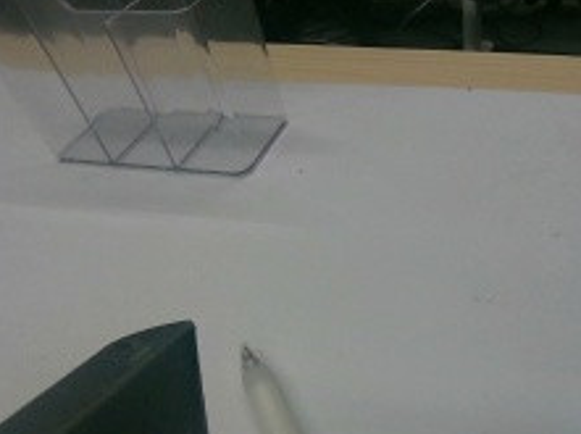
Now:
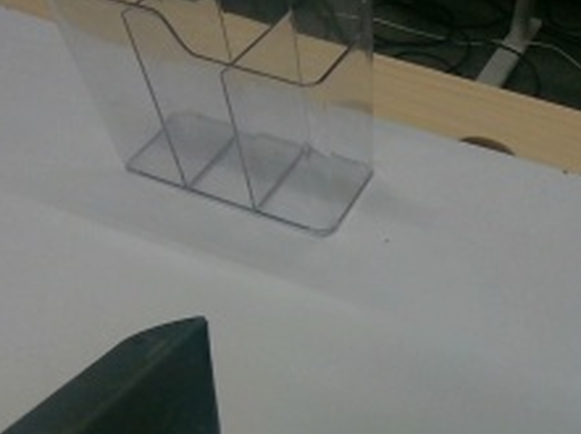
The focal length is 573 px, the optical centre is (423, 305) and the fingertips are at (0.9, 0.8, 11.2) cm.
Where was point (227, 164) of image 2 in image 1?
[149, 140]
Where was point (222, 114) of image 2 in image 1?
[137, 102]
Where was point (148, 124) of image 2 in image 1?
[76, 126]
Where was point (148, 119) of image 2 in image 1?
[75, 122]
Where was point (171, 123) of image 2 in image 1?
[97, 121]
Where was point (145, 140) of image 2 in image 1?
[74, 137]
